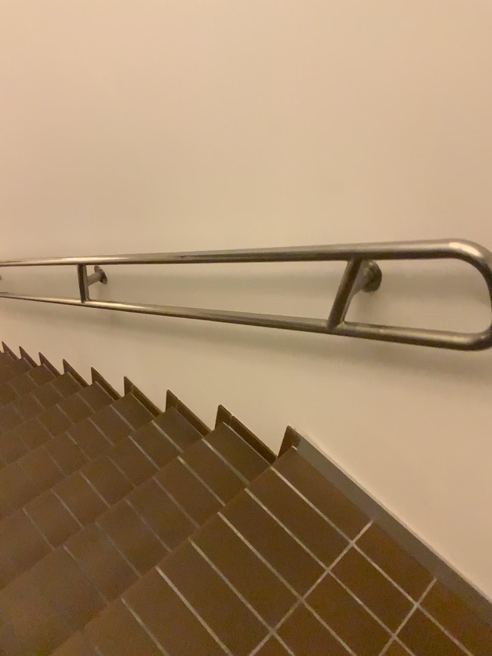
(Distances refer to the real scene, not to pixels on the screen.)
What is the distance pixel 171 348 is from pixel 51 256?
832 millimetres

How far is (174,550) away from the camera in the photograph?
1.38 metres

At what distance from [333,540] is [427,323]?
688 mm

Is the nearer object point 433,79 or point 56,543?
point 433,79

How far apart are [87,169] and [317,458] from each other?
120 cm

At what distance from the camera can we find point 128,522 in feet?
5.34

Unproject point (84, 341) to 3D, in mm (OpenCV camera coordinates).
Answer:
(-760, 94, 2566)

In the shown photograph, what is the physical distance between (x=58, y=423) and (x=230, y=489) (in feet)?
3.48

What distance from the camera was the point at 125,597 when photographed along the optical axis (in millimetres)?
1274

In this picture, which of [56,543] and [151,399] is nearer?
[56,543]

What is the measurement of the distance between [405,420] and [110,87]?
46.8 inches

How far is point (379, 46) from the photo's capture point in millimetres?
916

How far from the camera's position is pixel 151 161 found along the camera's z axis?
5.04ft

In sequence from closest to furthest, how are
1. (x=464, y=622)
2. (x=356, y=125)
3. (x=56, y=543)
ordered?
(x=356, y=125)
(x=464, y=622)
(x=56, y=543)

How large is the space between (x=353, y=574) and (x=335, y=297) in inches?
28.6

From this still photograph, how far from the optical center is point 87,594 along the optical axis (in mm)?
1419

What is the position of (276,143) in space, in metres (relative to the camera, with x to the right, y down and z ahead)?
(0.07, -0.38, 1.17)

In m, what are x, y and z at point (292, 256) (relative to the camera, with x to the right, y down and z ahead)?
(0.11, -0.15, 1.26)

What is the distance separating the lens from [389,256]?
103cm

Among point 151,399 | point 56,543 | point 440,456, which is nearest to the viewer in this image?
point 440,456

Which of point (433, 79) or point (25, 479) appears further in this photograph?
point (25, 479)

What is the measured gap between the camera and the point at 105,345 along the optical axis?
7.89 feet

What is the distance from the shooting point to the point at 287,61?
3.47 ft
